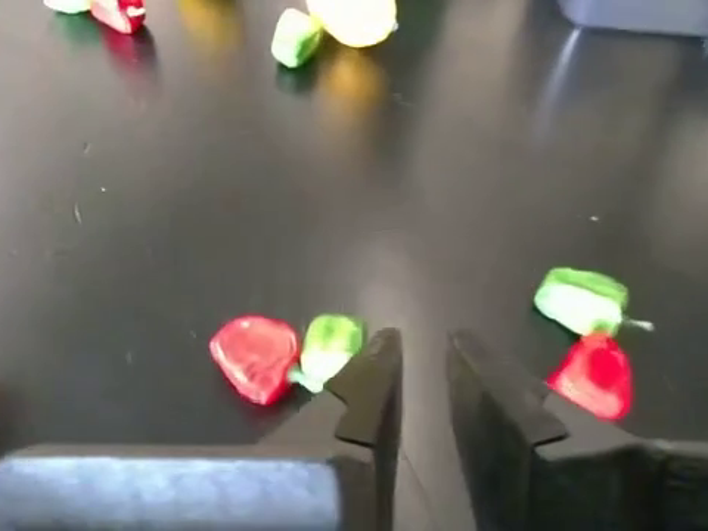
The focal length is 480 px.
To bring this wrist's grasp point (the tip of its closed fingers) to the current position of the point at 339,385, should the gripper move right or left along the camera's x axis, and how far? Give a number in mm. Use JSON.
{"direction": "left", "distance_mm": 19}

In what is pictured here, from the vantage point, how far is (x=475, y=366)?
0.082m

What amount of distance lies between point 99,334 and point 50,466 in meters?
0.198

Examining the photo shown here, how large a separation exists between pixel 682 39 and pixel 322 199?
33.9cm

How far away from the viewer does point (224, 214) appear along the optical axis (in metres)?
0.252

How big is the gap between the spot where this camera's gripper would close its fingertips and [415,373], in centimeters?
10.0

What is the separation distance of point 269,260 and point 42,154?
0.484 ft

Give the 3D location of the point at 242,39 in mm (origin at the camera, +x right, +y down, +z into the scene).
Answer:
(-78, -160, 342)

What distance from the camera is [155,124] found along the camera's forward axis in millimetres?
289

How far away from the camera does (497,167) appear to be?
0.278 metres

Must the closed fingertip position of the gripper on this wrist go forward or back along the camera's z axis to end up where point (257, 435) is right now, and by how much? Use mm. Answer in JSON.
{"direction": "forward", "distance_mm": 80}

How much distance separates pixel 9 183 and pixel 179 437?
0.564 feet

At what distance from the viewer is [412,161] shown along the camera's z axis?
0.913ft

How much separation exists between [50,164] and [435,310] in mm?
221

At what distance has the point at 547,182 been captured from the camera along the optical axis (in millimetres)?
273

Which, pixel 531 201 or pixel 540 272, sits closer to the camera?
pixel 540 272

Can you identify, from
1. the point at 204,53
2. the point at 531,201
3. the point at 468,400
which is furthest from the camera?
the point at 204,53

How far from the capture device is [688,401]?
0.199 meters

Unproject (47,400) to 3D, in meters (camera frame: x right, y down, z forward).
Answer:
(-0.121, 0.054, 0.195)

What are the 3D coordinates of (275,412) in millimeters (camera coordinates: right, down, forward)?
(-31, 59, 194)

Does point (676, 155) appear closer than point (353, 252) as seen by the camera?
No

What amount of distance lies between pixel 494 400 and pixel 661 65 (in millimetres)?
390

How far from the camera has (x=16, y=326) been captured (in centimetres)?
21.3

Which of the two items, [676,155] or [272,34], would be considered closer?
[676,155]

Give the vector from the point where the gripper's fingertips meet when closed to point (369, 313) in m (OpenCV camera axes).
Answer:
(-0.010, 0.002, 0.112)

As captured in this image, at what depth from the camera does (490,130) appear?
0.296 meters

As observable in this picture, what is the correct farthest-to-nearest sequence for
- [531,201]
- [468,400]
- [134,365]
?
1. [531,201]
2. [134,365]
3. [468,400]
